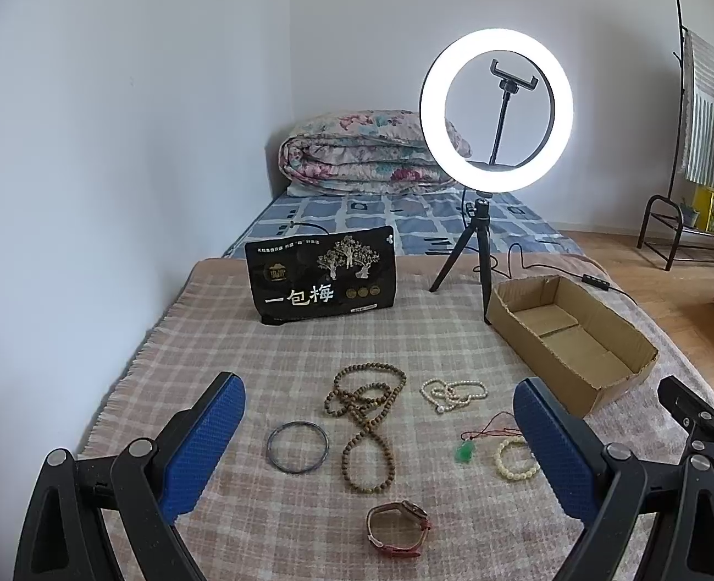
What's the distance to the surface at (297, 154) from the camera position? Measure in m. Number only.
1.193
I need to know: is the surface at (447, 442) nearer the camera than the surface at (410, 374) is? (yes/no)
Yes.
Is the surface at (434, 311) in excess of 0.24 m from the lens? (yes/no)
Yes.
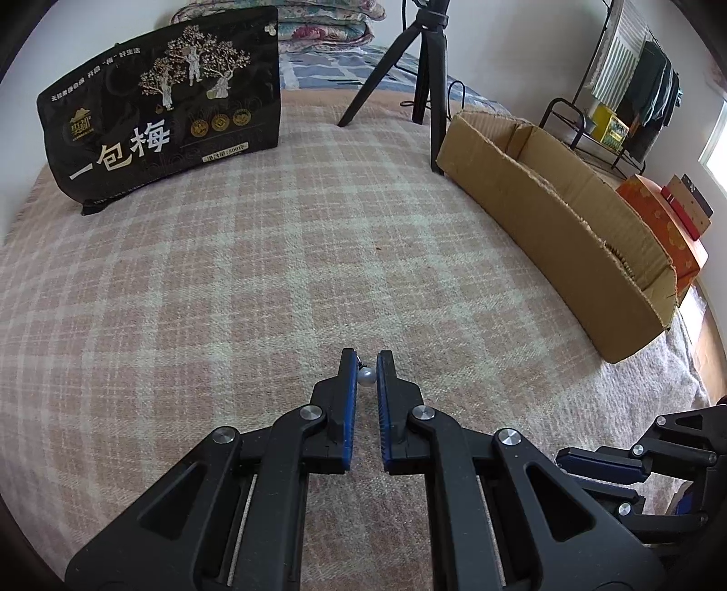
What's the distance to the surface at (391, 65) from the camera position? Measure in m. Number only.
0.232
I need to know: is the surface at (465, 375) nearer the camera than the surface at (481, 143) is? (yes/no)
Yes.
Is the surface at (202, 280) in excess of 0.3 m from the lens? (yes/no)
No.
